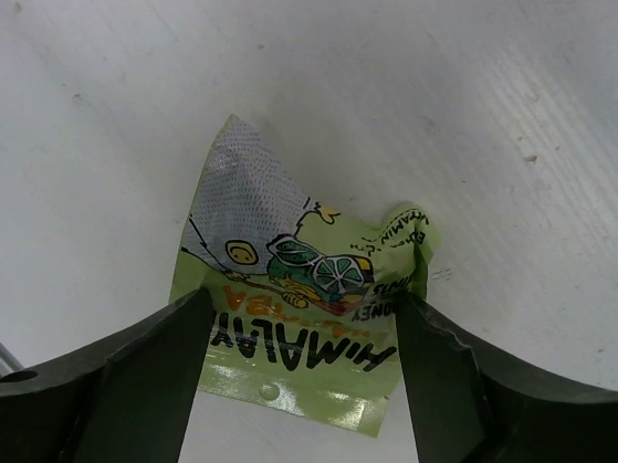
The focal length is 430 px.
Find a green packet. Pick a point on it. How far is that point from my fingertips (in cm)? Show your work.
Where the fingertips would meet: at (303, 302), depth ≈ 14.9 cm
Green packet: at (300, 303), depth ≈ 13.9 cm
Forward = object depth − fingertip depth = 13.9 − 14.9 = -1.0 cm
Right of the fingertips ≈ -0.1 cm
Down from the fingertips ≈ -0.1 cm
Total distance = √(forward² + right² + down²) = √((-1.0)² + (-0.1)² + (-0.1)²) = 1.0 cm
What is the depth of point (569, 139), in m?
0.120
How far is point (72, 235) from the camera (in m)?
0.178
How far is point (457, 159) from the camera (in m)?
0.130
